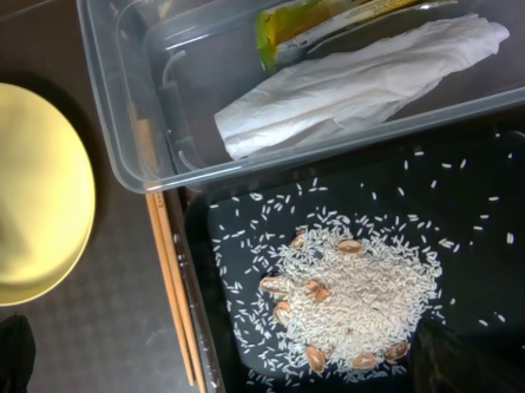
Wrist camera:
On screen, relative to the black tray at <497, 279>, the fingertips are lower.
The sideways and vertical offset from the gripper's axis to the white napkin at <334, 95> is 3.2 inches to the right and 1.3 inches up.
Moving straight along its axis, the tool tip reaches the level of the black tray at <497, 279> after 6.6 inches.
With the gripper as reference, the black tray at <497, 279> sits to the right.
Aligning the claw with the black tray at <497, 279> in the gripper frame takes 8.2 inches to the right and 3.7 inches down.
